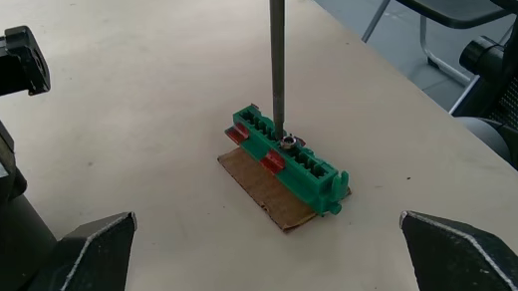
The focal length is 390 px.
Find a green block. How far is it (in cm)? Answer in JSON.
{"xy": [317, 183], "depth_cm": 11.6}
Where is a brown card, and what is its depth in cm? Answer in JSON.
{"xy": [289, 211], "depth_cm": 12.1}
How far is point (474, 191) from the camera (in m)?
0.119
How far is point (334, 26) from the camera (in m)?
0.189
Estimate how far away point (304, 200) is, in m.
0.122
